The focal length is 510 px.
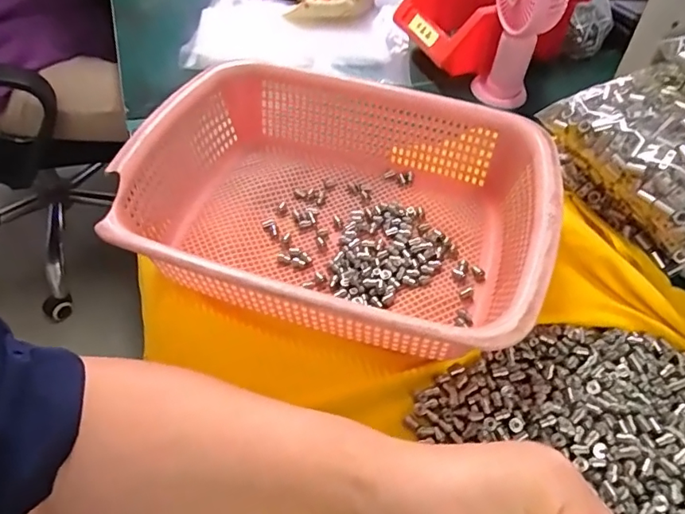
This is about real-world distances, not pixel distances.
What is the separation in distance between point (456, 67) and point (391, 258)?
0.286 metres

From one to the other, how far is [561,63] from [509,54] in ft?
0.417

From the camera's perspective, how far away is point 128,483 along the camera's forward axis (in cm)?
24.4

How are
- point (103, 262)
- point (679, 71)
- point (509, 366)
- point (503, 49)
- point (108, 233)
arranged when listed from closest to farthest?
point (108, 233)
point (509, 366)
point (679, 71)
point (503, 49)
point (103, 262)

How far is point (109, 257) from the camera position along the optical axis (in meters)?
1.368

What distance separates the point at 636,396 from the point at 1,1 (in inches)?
40.56

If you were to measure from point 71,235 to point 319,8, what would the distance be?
41.72 inches

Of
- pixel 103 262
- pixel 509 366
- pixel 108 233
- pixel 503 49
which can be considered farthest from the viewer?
pixel 103 262

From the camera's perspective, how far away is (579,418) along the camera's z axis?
311 mm

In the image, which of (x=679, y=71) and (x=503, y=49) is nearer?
(x=679, y=71)

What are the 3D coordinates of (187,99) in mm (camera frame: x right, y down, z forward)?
(-122, -124, 403)

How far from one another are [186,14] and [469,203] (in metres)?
0.662

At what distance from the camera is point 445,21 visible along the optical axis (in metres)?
0.647

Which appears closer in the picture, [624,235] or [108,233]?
[108,233]

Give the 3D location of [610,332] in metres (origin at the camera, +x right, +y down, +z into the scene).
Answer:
(0.192, 0.054, 0.366)

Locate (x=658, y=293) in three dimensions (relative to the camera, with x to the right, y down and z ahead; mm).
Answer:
(231, 26, 373)

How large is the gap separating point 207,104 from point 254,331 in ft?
0.631

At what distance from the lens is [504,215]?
414mm

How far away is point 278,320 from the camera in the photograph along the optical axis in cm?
35.6

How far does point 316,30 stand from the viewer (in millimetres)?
663

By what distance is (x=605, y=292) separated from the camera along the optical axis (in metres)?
0.379

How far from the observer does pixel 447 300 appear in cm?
37.5

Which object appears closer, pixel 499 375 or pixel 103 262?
pixel 499 375
